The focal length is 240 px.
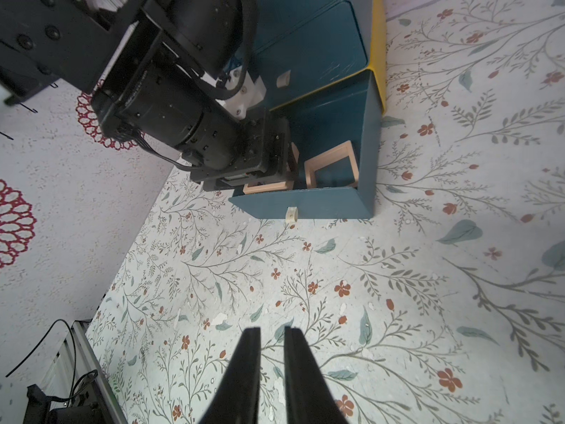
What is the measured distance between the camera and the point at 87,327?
0.591 meters

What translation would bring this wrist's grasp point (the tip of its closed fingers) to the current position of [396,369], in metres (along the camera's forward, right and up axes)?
(0.118, 0.103, -0.079)

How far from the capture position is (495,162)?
9.41 inches

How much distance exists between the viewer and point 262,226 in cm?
37.3

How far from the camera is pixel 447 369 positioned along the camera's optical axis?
0.198 m

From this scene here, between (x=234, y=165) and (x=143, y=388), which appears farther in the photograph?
(x=143, y=388)

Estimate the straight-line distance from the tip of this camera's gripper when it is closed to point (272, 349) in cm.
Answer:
21.1

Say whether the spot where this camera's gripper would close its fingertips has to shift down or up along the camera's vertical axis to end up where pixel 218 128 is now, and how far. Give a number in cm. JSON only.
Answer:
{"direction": "up", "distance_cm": 12.3}

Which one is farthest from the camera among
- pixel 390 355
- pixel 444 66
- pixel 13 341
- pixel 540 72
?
pixel 13 341

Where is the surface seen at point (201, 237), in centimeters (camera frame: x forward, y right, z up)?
(44.9, -15.6, -4.5)

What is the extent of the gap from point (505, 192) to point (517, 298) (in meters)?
0.088

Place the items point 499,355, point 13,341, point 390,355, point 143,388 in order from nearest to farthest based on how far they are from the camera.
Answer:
1. point 499,355
2. point 390,355
3. point 143,388
4. point 13,341

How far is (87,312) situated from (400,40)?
913 millimetres

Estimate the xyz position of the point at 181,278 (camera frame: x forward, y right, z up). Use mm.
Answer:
(430, -187, -115)

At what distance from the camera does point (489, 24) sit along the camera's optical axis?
30.3cm

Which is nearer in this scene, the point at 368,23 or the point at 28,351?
the point at 368,23

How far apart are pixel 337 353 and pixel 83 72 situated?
29.6cm

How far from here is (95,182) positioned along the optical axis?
1.994 feet

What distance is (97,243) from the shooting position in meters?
0.626

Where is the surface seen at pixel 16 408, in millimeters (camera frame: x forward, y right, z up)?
(305, -359, -247)

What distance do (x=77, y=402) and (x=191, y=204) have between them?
0.393 meters

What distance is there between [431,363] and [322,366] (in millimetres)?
97

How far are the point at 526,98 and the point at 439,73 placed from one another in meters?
0.099

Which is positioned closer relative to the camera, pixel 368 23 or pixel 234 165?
pixel 234 165

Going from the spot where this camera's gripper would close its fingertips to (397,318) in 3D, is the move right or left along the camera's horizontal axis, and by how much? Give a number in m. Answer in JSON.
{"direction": "right", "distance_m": 0.111}

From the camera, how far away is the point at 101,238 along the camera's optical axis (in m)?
0.632

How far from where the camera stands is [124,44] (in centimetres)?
15.3
